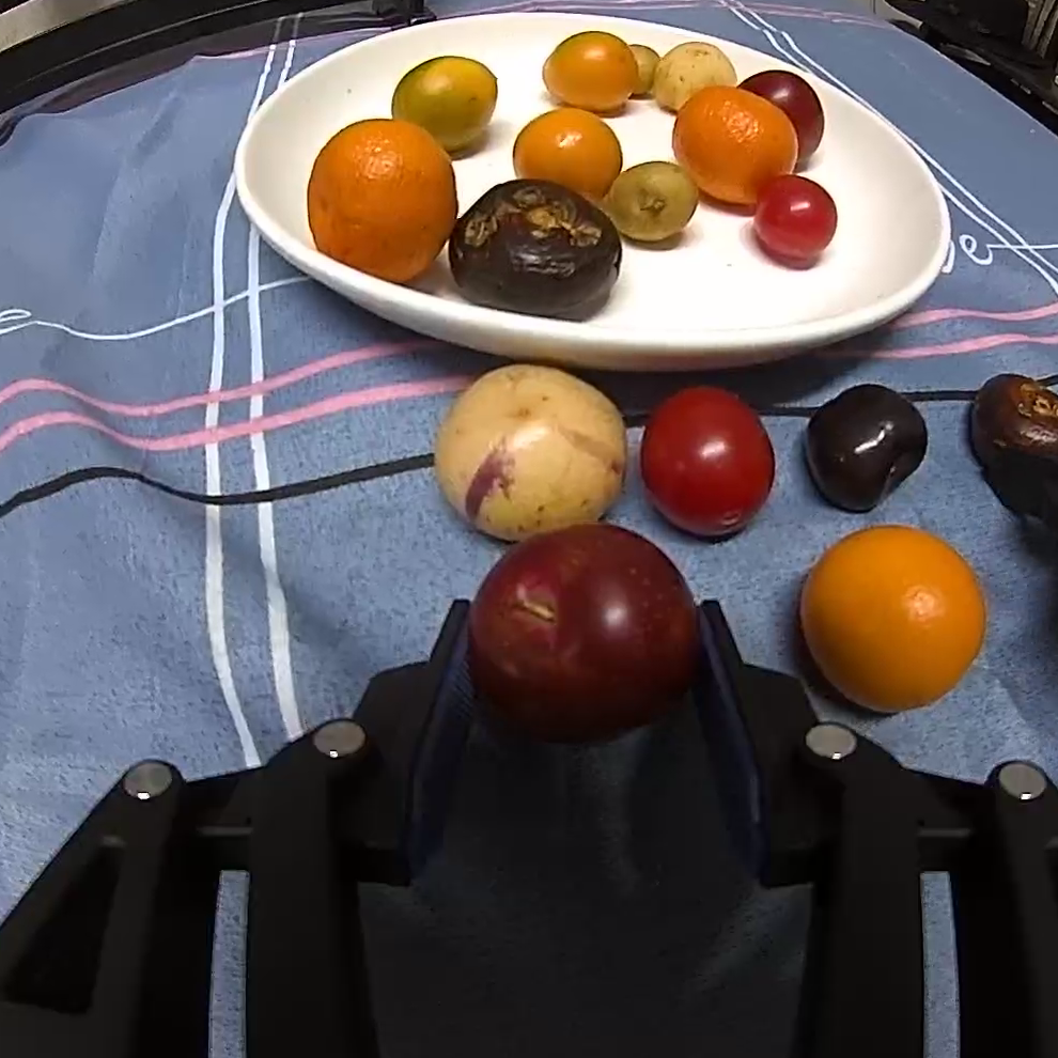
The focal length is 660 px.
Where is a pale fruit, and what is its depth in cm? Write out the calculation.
Position in the image: (530, 449)
Edge pixels: (435, 475), (624, 424)
Span in pixels = √((624 − 435)² + (475 − 424)²) = 196 px
Actual span ≈ 4.1 cm
Depth = focal length × actual span ÷ span in pixels = 660 × 4.1 ÷ 196 = 13.8 cm
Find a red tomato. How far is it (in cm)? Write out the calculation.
Position in the image: (706, 460)
Edge pixels: (651, 416), (761, 508)
Span in pixels = √((761 − 651)² + (508 − 416)²) = 143 px
Actual span ≈ 3.1 cm
Depth = focal length × actual span ÷ span in pixels = 660 × 3.1 ÷ 143 = 14.3 cm
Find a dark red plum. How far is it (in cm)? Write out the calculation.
Position in the image: (582, 625)
Edge pixels: (470, 644), (698, 621)
Span in pixels = √((698 − 470)² + (644 − 621)²) = 229 px
Actual span ≈ 3.7 cm
Depth = focal length × actual span ÷ span in pixels = 660 × 3.7 ÷ 229 = 10.7 cm
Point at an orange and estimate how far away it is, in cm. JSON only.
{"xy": [891, 617], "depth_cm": 10.9}
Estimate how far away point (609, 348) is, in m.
0.14
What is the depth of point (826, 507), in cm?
15.4
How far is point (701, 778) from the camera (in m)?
0.12
